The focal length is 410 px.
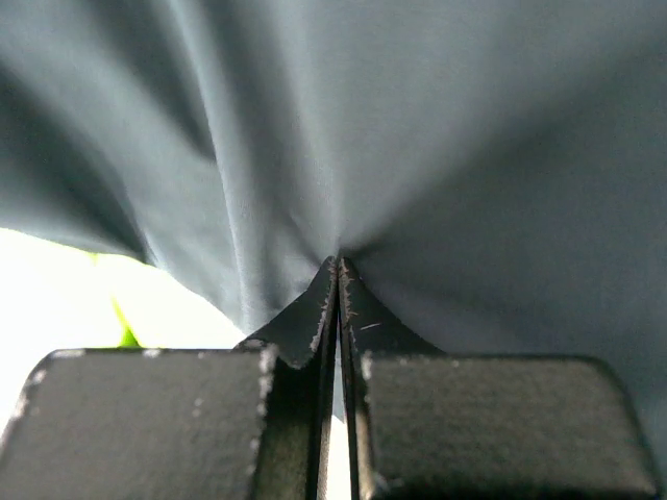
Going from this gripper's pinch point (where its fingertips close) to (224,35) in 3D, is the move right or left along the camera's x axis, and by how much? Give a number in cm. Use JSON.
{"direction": "left", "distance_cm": 3.9}

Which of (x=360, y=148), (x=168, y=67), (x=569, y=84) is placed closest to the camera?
(x=569, y=84)

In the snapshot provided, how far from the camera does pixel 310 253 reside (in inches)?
6.27

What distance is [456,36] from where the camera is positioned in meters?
0.104

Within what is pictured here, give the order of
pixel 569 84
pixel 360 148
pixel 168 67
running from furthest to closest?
1. pixel 168 67
2. pixel 360 148
3. pixel 569 84

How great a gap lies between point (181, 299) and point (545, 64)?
22.3 centimetres

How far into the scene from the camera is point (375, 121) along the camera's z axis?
0.414ft

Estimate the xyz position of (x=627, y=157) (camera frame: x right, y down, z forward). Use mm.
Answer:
(66, -19, 92)

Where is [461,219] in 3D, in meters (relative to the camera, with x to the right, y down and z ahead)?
(0.036, -0.006, 0.118)

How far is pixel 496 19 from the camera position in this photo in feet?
0.315

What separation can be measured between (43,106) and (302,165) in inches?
6.56

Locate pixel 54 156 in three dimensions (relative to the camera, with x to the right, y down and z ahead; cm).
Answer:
(-15.6, -4.6, 22.4)

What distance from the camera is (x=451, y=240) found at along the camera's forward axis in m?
0.121

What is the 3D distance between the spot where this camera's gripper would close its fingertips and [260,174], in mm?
53

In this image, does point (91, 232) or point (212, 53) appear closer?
point (212, 53)

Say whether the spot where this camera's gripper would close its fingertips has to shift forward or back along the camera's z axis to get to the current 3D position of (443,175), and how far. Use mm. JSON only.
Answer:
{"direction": "back", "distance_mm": 32}

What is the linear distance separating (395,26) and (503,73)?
0.109ft

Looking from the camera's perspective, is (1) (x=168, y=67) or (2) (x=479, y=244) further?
(1) (x=168, y=67)

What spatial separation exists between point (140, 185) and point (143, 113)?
4.0 centimetres

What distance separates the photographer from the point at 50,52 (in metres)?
0.200

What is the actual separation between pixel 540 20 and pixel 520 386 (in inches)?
3.52

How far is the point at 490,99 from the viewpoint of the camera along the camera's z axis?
104 millimetres

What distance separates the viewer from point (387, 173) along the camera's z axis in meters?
0.127

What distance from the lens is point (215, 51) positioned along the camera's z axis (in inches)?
5.89

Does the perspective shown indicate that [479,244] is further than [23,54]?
No

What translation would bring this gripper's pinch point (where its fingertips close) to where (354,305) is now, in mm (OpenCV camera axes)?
(6, 0, -41)
